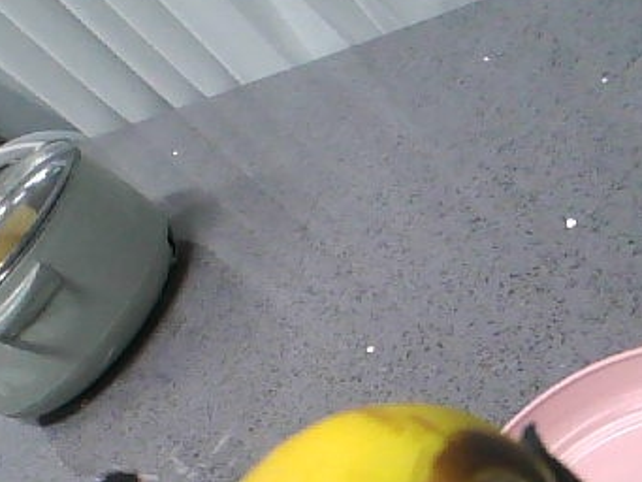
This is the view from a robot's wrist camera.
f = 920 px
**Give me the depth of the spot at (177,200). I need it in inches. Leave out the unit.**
39.6

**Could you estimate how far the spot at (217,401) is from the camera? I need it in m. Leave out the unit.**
0.680

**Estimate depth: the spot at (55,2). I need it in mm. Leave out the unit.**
1159

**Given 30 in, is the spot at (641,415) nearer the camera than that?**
yes

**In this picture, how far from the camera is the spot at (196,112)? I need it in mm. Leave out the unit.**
1160

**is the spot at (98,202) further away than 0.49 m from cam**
yes

